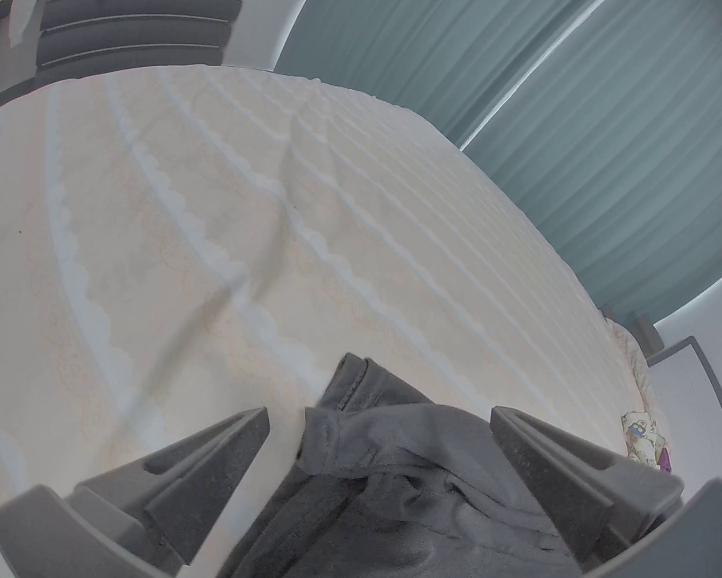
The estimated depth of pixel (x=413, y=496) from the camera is 10 centimetres.
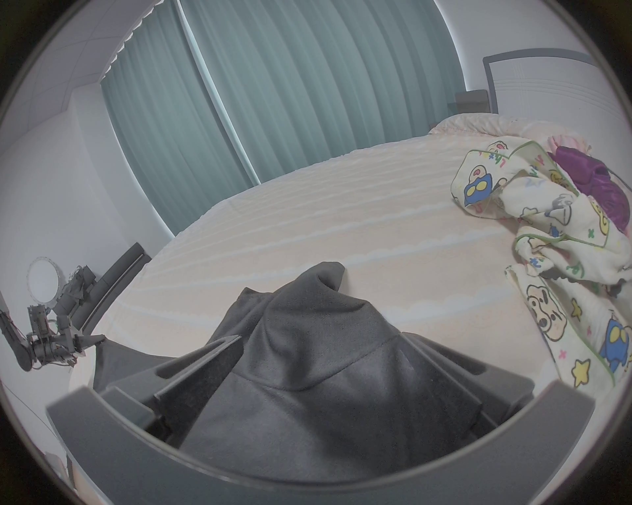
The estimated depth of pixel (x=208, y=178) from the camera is 137 centimetres.
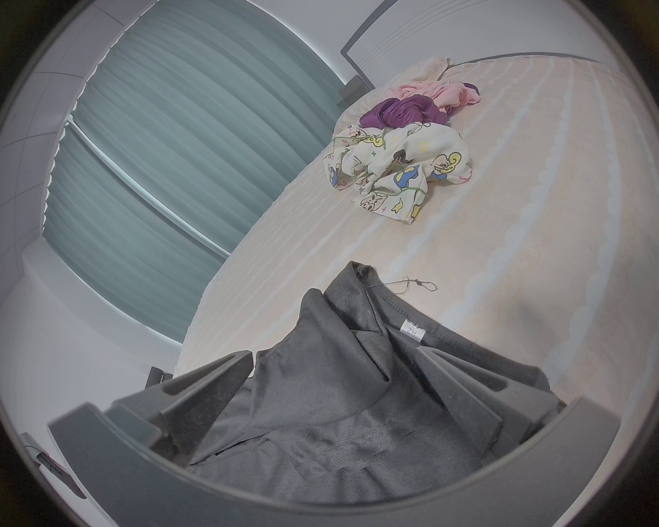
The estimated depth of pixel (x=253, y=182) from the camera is 130 centimetres.
